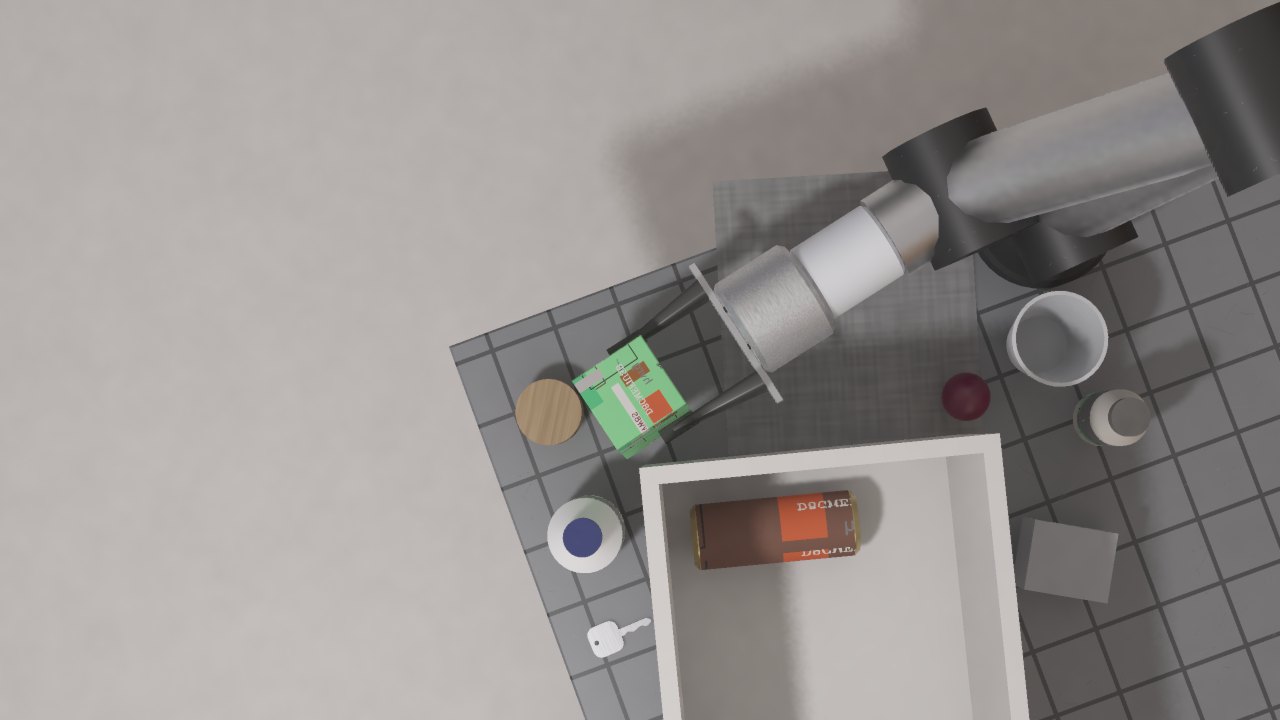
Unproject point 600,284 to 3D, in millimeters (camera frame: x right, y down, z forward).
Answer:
(-44, -84, 2329)

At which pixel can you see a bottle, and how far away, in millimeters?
[1111, 418], 1597 millimeters

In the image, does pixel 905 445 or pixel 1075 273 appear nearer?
pixel 905 445

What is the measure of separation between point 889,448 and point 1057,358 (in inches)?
11.02

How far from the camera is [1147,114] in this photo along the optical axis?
1369 millimetres

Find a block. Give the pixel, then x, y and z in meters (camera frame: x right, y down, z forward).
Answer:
(1065, 560), at (0.337, 0.159, 1.650)

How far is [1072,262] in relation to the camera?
1583mm

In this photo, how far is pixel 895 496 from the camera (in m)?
1.711

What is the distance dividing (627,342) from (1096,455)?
1.342 feet

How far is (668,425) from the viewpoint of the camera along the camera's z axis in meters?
1.600

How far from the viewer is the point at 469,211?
2.336 m

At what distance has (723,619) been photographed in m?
1.710

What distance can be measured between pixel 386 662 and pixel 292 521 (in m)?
0.189

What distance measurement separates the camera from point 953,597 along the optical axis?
1707 mm

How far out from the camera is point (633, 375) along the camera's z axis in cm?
157.4

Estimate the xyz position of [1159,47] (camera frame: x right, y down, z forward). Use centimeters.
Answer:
(58.0, -34.9, 232.7)

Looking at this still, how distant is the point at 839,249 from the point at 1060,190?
0.607 feet

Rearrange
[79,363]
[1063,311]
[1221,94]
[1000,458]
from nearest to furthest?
[1221,94]
[1000,458]
[1063,311]
[79,363]

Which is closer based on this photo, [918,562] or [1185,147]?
[1185,147]
